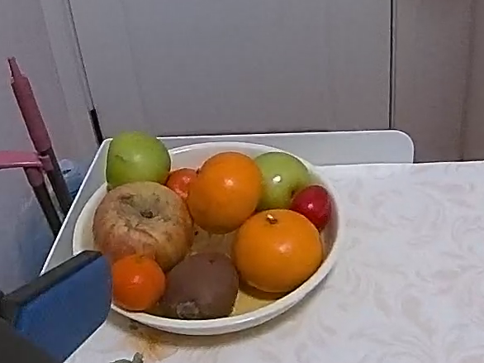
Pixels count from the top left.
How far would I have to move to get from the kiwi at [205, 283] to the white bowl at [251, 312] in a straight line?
35 millimetres
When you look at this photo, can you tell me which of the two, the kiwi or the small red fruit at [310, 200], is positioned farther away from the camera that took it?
the small red fruit
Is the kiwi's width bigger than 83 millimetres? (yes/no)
no
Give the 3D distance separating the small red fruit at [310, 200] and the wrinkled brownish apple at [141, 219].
122 millimetres
